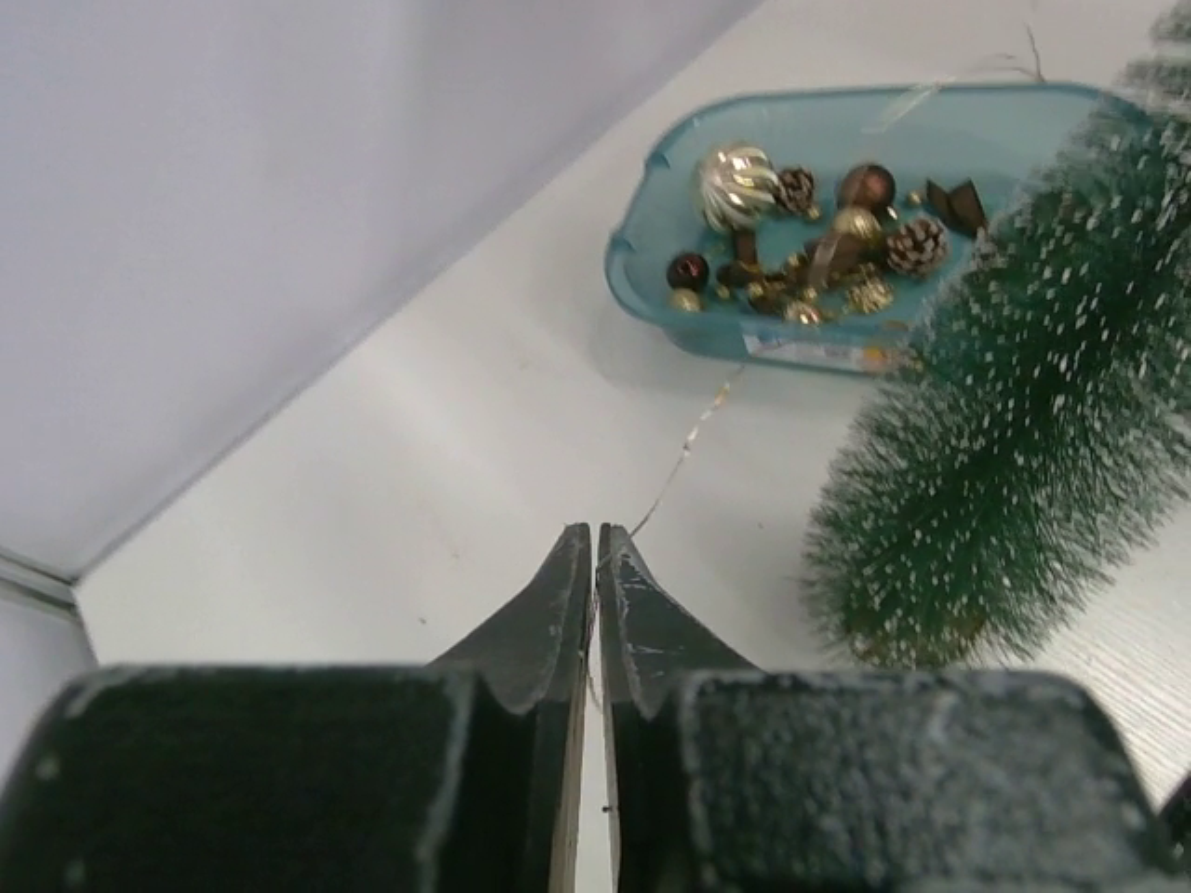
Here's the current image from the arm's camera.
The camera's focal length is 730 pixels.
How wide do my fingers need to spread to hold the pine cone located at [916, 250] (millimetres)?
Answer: About 45 millimeters.
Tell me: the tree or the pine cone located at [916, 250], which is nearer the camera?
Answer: The tree.
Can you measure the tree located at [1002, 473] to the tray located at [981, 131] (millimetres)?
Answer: About 427 millimeters.
